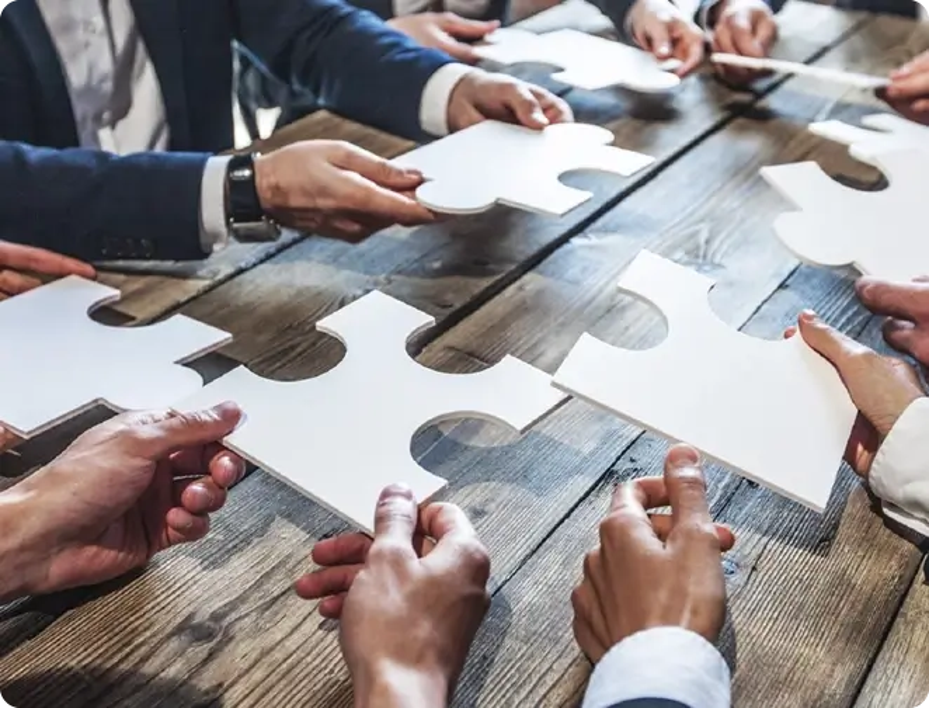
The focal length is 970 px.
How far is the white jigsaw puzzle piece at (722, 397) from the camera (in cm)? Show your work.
Edge pixels: (580, 336), (842, 462)
Real size ≈ 24.8 cm
Size in the image = sqrt((842 - 580)^2 + (462 - 336)^2) = 291 px
Distance from the camera = focal length * real size / size in the image = 970 * 24.8 / 291 = 82.7 cm
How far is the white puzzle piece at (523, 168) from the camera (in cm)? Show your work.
Edge pixels: (392, 161), (653, 160)
Real size ≈ 31.4 cm
Size in the image = sqrt((653 - 392)^2 + (161 - 160)^2) = 261 px
Distance from the camera = focal length * real size / size in the image = 970 * 31.4 / 261 = 116.7 cm
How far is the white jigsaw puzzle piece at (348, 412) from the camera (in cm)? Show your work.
Edge pixels: (178, 407), (564, 392)
Real size ≈ 32.4 cm
Size in the image = sqrt((564 - 178)^2 + (407 - 392)^2) = 386 px
Distance from the camera = focal length * real size / size in the image = 970 * 32.4 / 386 = 81.4 cm
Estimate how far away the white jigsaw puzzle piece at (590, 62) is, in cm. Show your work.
Edge pixels: (492, 34), (677, 85)
Real size ≈ 30.9 cm
Size in the image = sqrt((677 - 492)^2 + (85 - 34)^2) = 192 px
Distance from the camera = focal length * real size / size in the image = 970 * 30.9 / 192 = 156.1 cm
